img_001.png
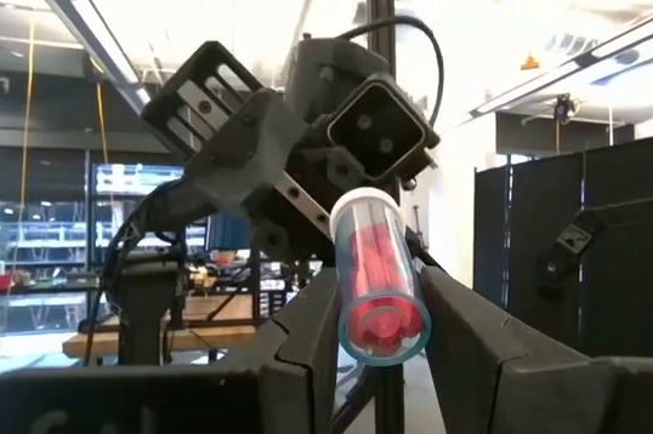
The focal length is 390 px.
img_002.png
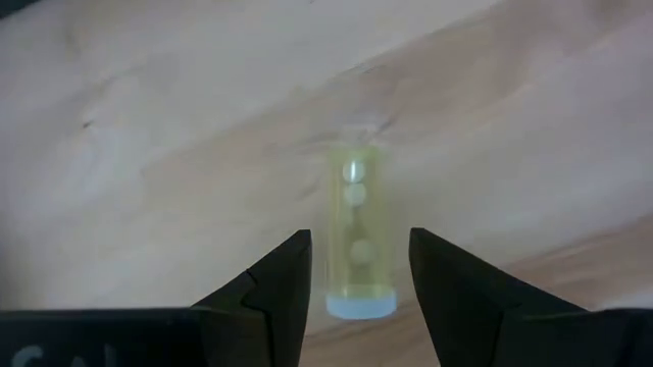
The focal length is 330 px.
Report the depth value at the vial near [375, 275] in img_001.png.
Approximately 9.6 centimeters

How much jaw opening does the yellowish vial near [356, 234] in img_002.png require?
Approximately 2.4 centimeters

